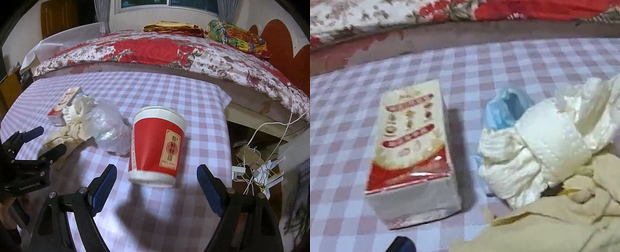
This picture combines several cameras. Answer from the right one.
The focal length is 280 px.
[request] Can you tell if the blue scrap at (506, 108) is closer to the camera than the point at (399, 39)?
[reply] Yep
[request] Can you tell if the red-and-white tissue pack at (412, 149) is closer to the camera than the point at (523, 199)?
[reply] Nope
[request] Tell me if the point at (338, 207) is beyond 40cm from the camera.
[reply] Nope
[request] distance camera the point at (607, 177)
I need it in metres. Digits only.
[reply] 0.118
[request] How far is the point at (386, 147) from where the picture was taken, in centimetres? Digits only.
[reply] 17.7
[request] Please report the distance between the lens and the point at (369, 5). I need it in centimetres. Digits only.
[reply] 38.8
